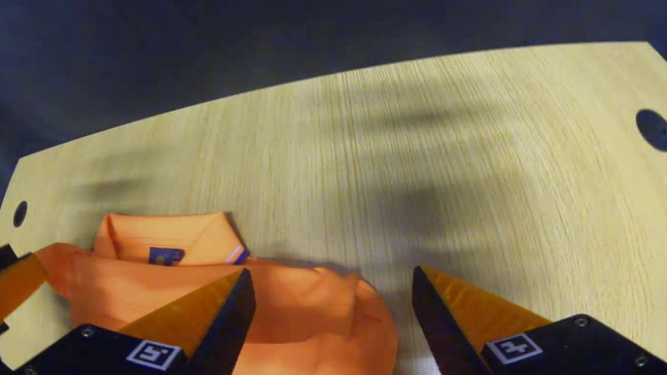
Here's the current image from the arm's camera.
> How far off is the point at (x=278, y=239) from whoever took this picture? Give it in millimetres. Use a full sentence.
The z-distance from the camera to the point at (x=278, y=239) is 228mm.
> Is the table at (x=477, y=177) or the folded orange shirt at (x=273, y=353) the nearer one? Use a full sentence.
Of the table at (x=477, y=177) and the folded orange shirt at (x=273, y=353), the lower depth value goes to the folded orange shirt.
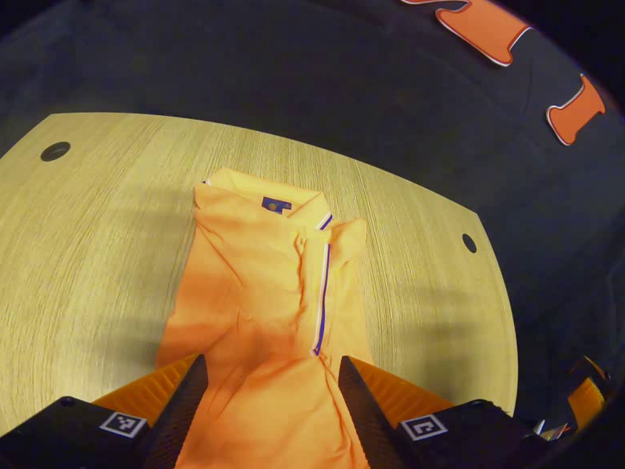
> How far off is the point at (x=326, y=201) from whoever took this picture? Give it in millimetres. Use a full sentence.
The z-distance from the camera to the point at (x=326, y=201) is 339mm.
> Is the point at (x=373, y=188) or the point at (x=142, y=292) the nearer one? Use a full sentence.
Of the point at (x=373, y=188) and the point at (x=142, y=292), the lower depth value goes to the point at (x=142, y=292).
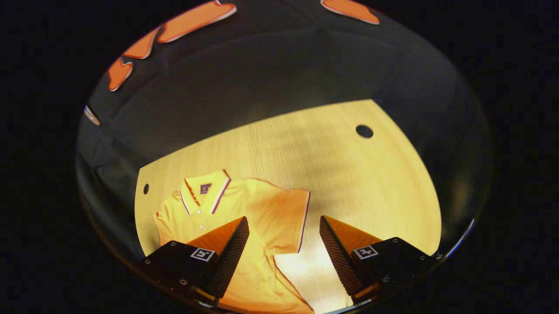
> How far off is the wooden counter at (x=349, y=183) from whoever took this picture? Give it in millimetres. Use a full sentence.
The z-distance from the camera to the wooden counter at (x=349, y=183) is 281mm.
> Is the point at (x=167, y=182) or the point at (x=288, y=220) the nearer one? Use a full sentence.
Of the point at (x=167, y=182) and the point at (x=288, y=220), the lower depth value goes to the point at (x=288, y=220).
